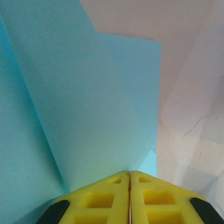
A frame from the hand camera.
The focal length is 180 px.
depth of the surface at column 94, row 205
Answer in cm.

7.1 centimetres

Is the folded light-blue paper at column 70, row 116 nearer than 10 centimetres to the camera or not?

yes

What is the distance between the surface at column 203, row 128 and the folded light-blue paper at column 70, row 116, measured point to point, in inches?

5.3 inches

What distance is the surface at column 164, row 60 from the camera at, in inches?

4.2 inches

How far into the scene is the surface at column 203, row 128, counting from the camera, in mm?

162 millimetres

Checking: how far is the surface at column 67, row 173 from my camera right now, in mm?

74 millimetres

